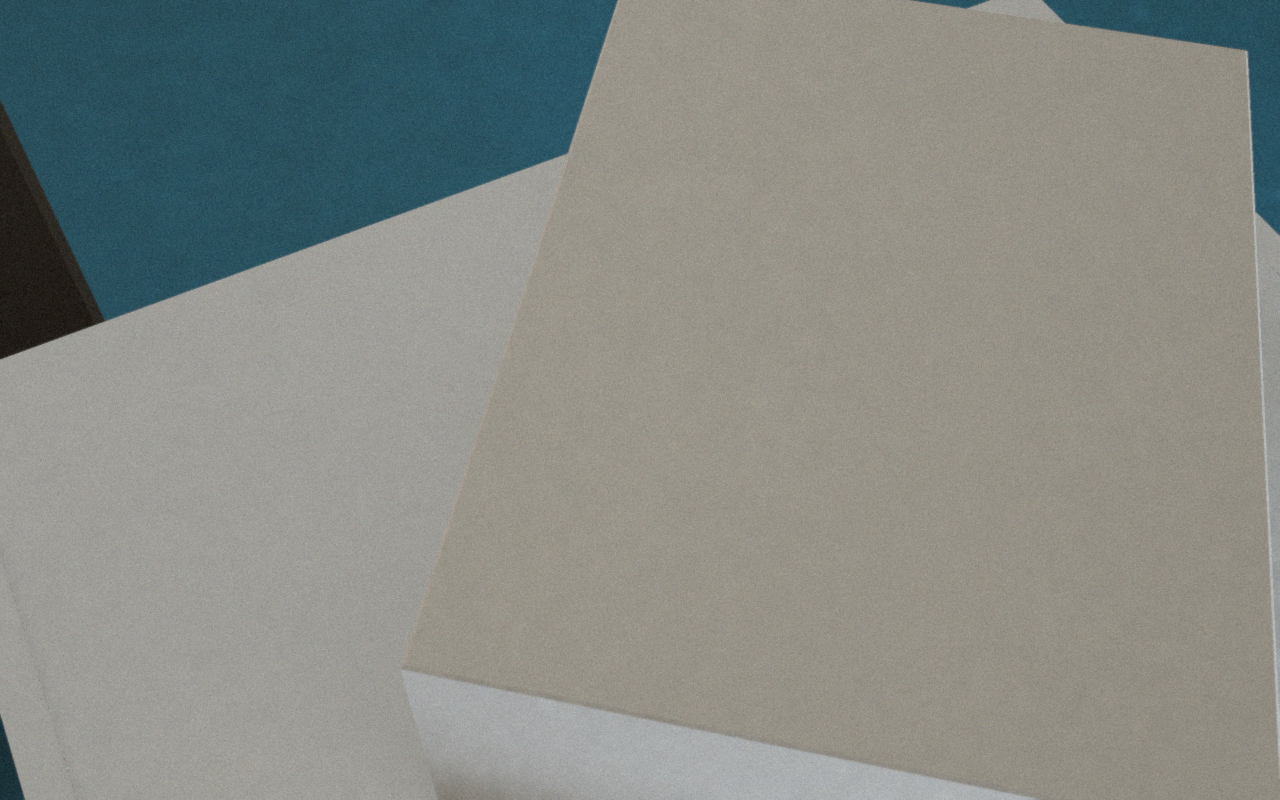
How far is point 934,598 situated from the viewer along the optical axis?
292mm

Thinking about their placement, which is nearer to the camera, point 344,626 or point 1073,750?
point 1073,750

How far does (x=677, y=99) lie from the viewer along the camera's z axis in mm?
372

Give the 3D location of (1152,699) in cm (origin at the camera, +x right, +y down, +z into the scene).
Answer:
(10.0, 5.8, 28.0)

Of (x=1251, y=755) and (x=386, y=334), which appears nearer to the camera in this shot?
(x=1251, y=755)

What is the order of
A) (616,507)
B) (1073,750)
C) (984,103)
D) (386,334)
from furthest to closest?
(386,334) → (984,103) → (616,507) → (1073,750)

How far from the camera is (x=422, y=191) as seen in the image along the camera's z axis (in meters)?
2.34

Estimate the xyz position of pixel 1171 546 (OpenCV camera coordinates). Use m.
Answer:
(0.111, 0.031, 0.300)

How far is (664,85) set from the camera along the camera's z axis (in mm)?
375

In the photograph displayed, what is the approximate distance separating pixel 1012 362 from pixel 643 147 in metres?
0.11

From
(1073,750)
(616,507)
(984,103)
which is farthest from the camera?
(984,103)

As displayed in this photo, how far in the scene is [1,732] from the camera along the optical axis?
1811mm

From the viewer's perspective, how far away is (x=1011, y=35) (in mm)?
388

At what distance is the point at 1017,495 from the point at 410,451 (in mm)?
175

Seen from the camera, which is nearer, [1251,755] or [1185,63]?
[1251,755]

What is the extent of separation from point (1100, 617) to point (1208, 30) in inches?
101.92

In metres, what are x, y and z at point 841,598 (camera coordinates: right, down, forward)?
(0.041, 0.040, 0.291)

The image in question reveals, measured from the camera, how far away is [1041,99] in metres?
0.37

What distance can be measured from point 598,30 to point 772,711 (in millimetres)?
2404

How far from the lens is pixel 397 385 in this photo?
1.368 feet

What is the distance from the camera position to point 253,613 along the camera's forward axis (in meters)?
0.38

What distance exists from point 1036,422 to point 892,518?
4.2 cm

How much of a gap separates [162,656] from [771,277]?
0.18 metres
